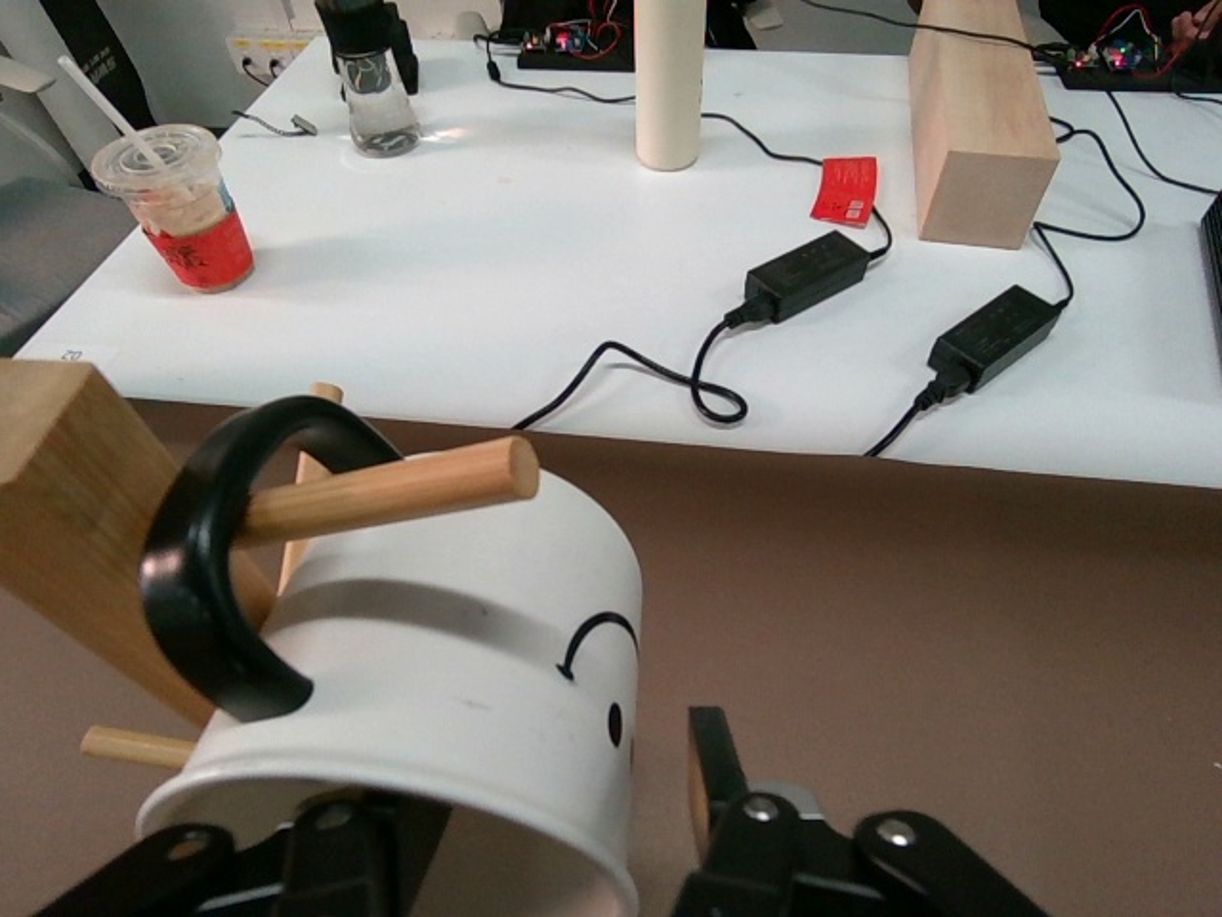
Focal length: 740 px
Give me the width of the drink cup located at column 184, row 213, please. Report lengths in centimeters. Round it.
8
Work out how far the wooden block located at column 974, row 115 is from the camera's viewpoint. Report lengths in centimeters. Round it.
68
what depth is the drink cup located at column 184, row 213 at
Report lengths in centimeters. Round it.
62
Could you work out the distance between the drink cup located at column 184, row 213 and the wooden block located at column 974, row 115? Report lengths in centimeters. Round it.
70
